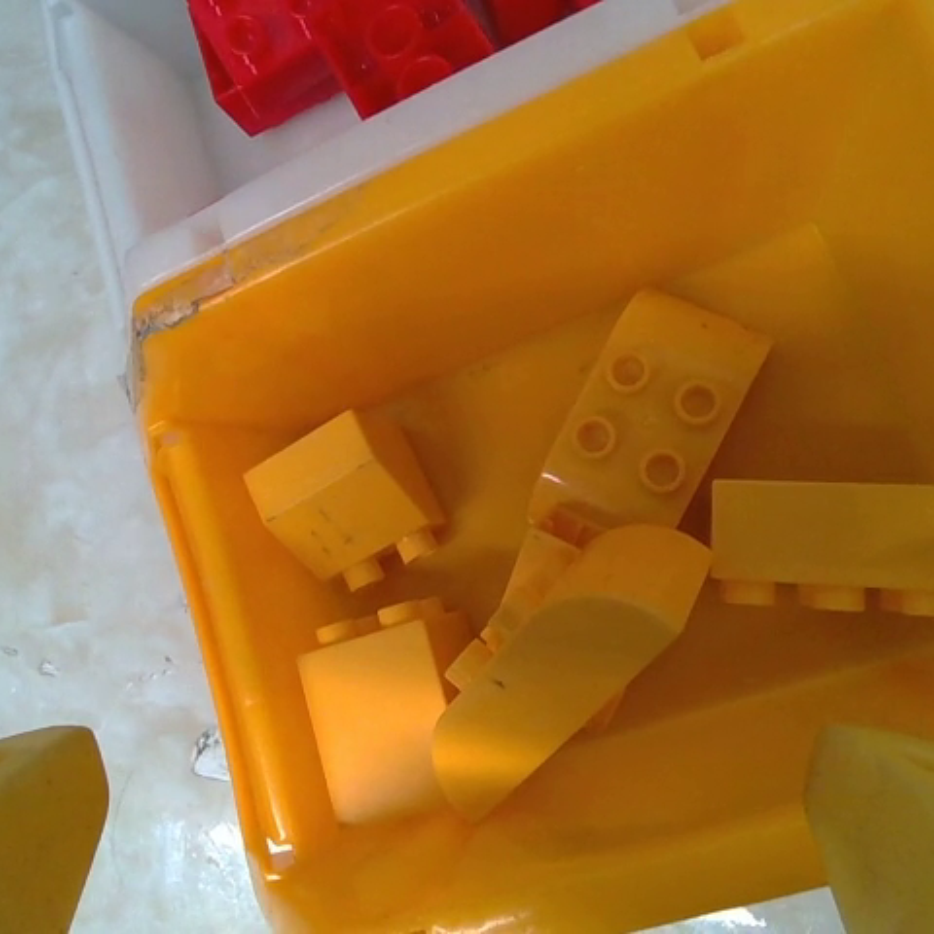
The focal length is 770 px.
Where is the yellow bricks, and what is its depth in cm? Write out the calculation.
Pixel: (851, 545)
Edges: (851, 598), (854, 483)
Size in the image = sqrt((854 - 851)**2 + (598 - 483)**2) = 115 px
Real size ~ 2.2 cm
Distance from the camera = focal length * real size / size in the image = 770 * 2.2 / 115 = 14.7 cm
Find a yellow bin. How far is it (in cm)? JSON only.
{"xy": [880, 176], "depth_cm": 13.3}
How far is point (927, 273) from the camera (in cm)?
13.2
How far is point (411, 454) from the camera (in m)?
0.19
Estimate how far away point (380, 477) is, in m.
0.17
